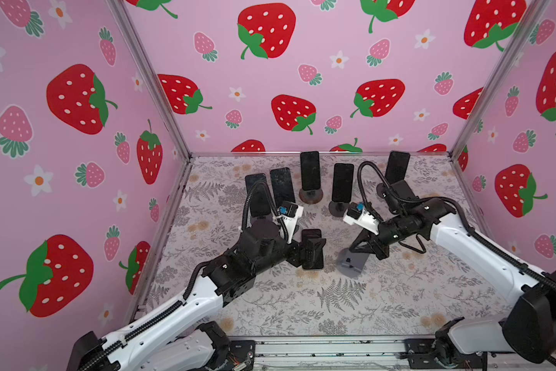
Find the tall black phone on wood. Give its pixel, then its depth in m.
(310, 174), 1.008 m
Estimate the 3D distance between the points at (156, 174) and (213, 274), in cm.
66.2
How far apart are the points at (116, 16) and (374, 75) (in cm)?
81.4
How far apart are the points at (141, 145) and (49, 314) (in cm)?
52.9
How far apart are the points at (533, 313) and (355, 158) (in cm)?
88.2
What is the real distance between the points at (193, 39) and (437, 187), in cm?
103.1
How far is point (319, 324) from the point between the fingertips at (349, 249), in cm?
24.1
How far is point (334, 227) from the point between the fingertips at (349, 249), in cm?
24.2
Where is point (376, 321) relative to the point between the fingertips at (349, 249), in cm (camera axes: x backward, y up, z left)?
-5.3, -22.0, -8.7
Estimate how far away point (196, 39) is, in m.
0.90
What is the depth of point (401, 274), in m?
0.90
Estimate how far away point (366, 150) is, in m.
1.26
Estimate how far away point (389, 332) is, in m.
0.79
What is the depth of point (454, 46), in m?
0.92
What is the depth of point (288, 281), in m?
0.89
